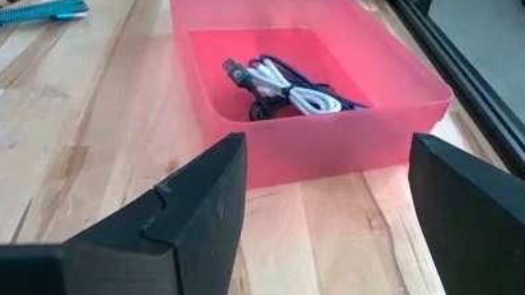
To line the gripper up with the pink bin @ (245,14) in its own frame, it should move 6.9 cm left and 4.7 cm down.
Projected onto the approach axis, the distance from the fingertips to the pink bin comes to 40.7 cm.
